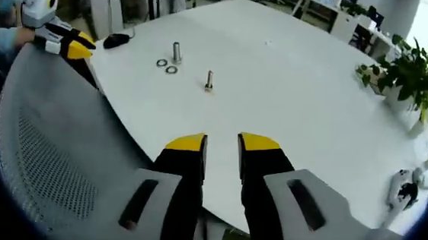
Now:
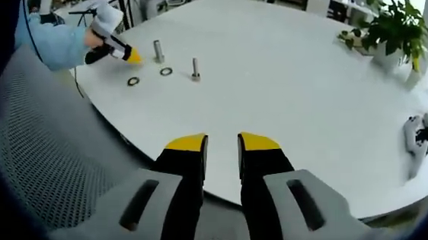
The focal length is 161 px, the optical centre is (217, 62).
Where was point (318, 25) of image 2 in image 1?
[339, 52]
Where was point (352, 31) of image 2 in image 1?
[372, 67]
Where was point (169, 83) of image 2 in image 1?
[182, 87]
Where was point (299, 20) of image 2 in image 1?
[322, 43]
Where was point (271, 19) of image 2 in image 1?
[295, 37]
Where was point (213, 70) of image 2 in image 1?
[226, 82]
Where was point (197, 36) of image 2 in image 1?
[218, 41]
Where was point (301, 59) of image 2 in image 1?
[314, 88]
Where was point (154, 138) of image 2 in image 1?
[156, 139]
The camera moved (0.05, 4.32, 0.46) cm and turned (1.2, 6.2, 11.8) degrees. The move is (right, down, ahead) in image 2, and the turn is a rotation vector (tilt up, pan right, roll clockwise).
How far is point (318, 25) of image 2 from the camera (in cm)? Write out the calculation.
Match in image 1: (339, 52)
Lens distortion: too large to triangulate
Depth by eye ≈ 78.5 cm
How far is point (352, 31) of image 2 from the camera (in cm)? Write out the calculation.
Match in image 1: (372, 67)
Lens distortion: too large to triangulate
Depth by eye ≈ 57.6 cm
